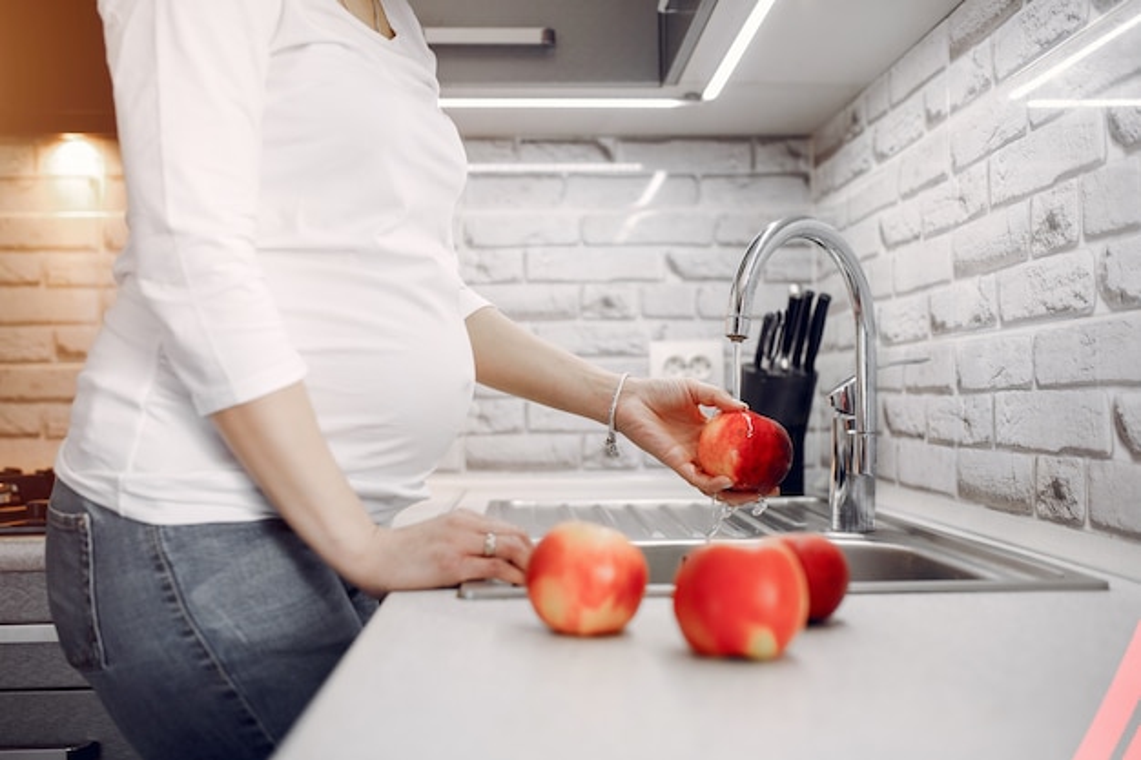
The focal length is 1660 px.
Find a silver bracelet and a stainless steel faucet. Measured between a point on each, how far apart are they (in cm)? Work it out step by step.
Silver bracelet: pixel (611, 420), depth ~ 129.8 cm
Stainless steel faucet: pixel (842, 396), depth ~ 133.6 cm
Offset across the image ~ 18.9 cm
Depth offset = 133.6 - 129.8 = 3.8 cm
Total distance = sqrt(offset across the image**2 + depth offset**2) = sqrt(18.9**2 + 3.8**2) = 19.3 cm
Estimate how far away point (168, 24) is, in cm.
96.1
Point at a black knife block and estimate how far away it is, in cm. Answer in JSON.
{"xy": [782, 409], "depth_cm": 159.0}
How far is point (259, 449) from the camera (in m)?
0.977
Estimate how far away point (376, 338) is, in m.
1.055
